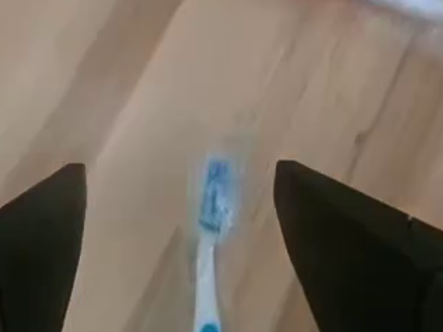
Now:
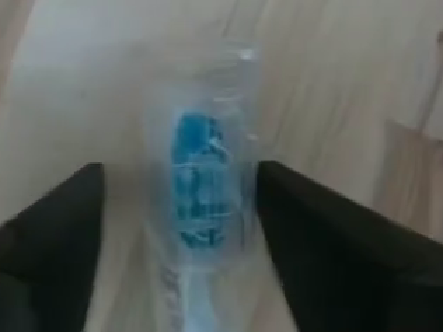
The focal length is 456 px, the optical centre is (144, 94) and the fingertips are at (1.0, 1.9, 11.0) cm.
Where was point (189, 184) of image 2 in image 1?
[210, 196]
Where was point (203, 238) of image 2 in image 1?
[214, 226]
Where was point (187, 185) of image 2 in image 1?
[209, 196]
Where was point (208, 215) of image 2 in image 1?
[218, 213]
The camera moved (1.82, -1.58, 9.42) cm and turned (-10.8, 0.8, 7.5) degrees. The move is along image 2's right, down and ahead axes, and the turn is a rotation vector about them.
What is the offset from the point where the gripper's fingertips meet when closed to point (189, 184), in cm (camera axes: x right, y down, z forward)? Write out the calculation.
Same point in image 1: (210, 196)
Lens distortion: small
With the camera's turn undone = (210, 196) rotated by (10.8, -0.8, -7.5) degrees = (209, 100)
Parallax in y = 100 - 184 = -84 px
Pixels from centre = 100 - 94 = 6 px
Depth = (focal length * move down - pixels from centre * move ahead) / parallax = (456 * (-1.58) - 6 * 9.42) / (-84) = (-720.48 - 56.52) / (-84) = -777 / (-84) = 9.2 cm
Right of the camera = (x - centre x) * depth / focal length = (189 - 144) * 9.2 / 456 = 0.9 cm
Down from the camera = (y - centre y) * depth / focal length = (184 - 94) * 9.2 / 456 = 1.8 cm
From the fingertips = (right, down, depth) - fingertips = (0.9, 1.8, 9.2) - (1.0, 1.9, 11.0) = (-0.1, -0.1, -1.8) cm
If I closed now, would that point be between the fingertips? yes
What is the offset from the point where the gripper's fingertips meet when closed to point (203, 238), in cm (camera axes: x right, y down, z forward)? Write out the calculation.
Same point in image 1: (214, 226)
Lens distortion: small
With the camera's turn undone = (214, 226) rotated by (10.8, -0.8, -7.5) degrees = (216, 127)
Parallax in y = 127 - 238 = -111 px
Pixels from centre = 127 - 94 = 33 px
Depth = (focal length * move down - pixels from centre * move ahead) / parallax = (456 * (-1.58) - 33 * 9.42) / (-111) = (-720.48 - 310.86) / (-111) = -1031.34 / (-111) = 9.3 cm
Right of the camera = (x - centre x) * depth / focal length = (203 - 144) * 9.3 / 456 = 1.2 cm
Down from the camera = (y - centre y) * depth / focal length = (238 - 94) * 9.3 / 456 = 2.9 cm
From the fingertips = (right, down, depth) - fingertips = (1.2, 2.9, 9.3) - (1.0, 1.9, 11.0) = (0.2, 1.0, -1.7) cm
If I closed now, would that point be between the fingertips? yes
